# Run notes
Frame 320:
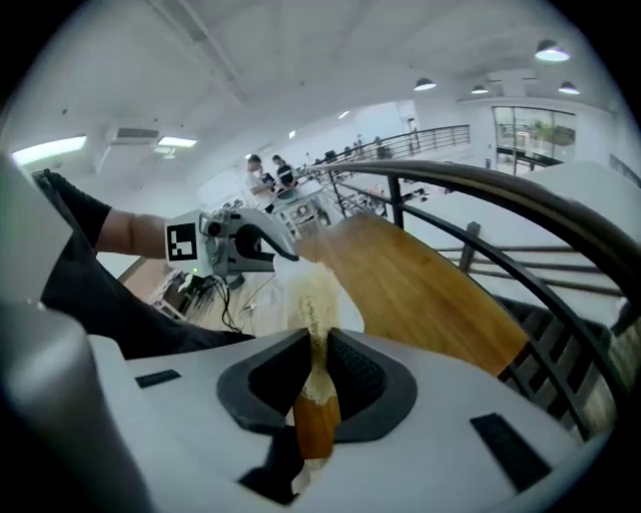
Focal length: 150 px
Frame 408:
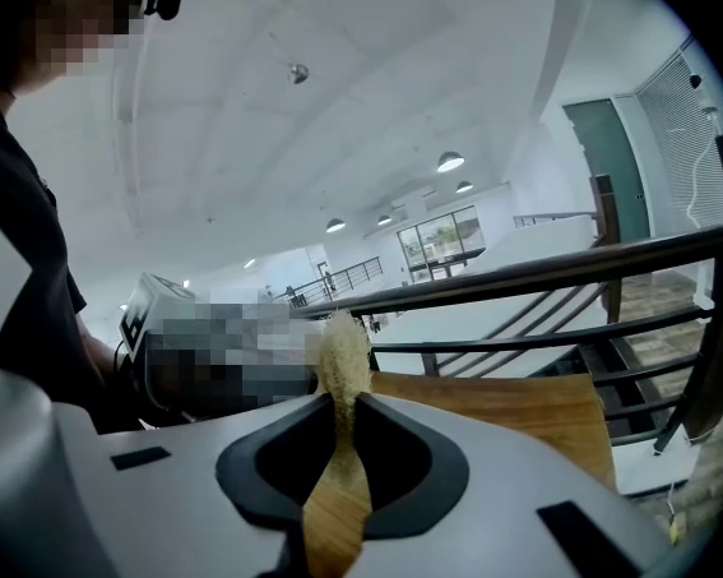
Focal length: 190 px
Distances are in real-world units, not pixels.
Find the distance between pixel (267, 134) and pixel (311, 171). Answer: 148 centimeters.
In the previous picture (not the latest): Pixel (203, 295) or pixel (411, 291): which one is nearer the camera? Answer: Pixel (411, 291).
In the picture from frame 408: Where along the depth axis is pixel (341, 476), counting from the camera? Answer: 9 centimeters.
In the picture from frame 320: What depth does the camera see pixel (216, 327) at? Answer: 183 centimeters.
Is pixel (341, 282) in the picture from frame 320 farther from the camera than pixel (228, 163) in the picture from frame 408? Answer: No.
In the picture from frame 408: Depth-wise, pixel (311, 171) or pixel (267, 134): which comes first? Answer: Pixel (267, 134).
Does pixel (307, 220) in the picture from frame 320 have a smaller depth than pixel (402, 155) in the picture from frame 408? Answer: Yes.
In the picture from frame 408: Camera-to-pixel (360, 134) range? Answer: 322 centimeters.
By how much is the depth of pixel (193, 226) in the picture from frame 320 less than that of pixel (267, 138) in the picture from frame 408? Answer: 234 centimeters.
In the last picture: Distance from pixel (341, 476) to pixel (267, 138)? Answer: 386 centimeters.
